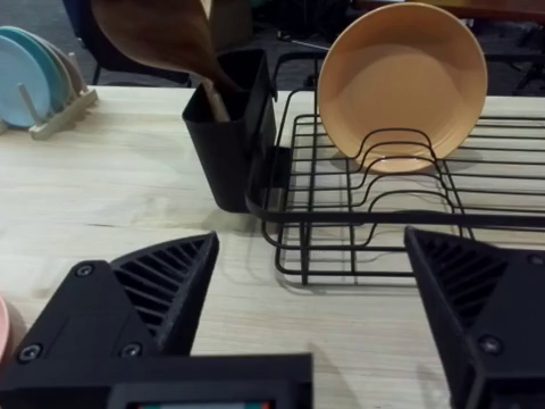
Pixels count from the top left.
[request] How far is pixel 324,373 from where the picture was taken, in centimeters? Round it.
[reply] 30
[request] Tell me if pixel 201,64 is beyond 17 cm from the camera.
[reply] yes
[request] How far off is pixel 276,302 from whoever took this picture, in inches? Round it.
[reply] 14
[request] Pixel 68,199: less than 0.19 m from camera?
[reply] no
